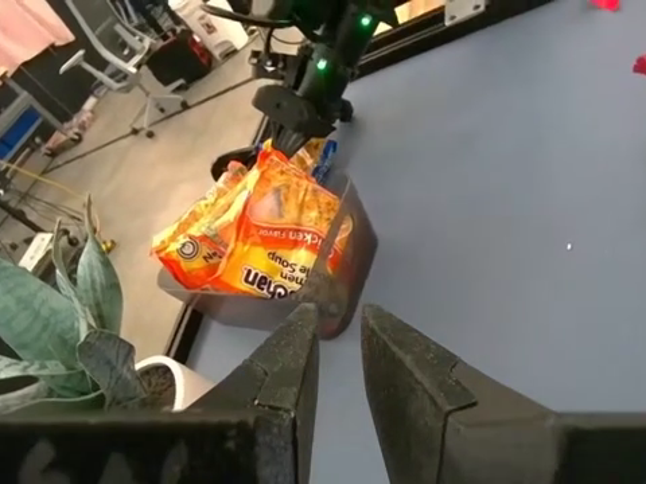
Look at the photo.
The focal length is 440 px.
Judging by eye, the spot at pixel x=186, y=424 is 1.4 inches from the camera.
The camera sees the spot at pixel x=292, y=334 at a depth of 3.4 inches.
Of the two, the spot at pixel x=15, y=188 and the spot at pixel x=556, y=180, the one nearest the camera is the spot at pixel x=556, y=180.
